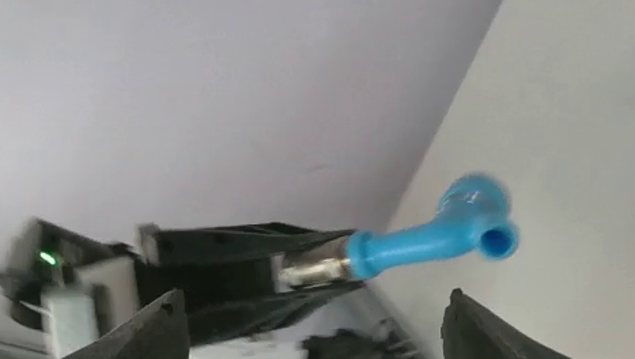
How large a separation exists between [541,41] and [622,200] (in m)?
0.268

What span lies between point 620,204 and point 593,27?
22.2 cm

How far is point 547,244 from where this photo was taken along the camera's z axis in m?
0.577

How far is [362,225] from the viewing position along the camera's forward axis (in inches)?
36.85

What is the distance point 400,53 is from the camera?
0.871 m

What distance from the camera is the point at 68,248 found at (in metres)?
0.383

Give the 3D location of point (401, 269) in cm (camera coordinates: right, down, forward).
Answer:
(11.6, 12.6, 80.2)

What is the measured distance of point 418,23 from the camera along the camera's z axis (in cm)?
86.4

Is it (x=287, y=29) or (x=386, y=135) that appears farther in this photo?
(x=386, y=135)

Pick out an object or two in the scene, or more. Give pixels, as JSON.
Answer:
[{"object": "tap", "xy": [422, 242]}]

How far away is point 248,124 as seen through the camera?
0.847m

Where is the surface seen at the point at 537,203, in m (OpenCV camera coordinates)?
(0.231, 0.026, 0.613)

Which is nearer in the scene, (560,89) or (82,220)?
(560,89)

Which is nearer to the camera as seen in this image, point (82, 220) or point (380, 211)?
point (82, 220)

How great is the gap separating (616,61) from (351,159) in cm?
40.6

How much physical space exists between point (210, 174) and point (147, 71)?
16.5 centimetres

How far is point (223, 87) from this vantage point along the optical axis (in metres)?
0.823

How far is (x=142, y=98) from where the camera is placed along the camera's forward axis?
801mm
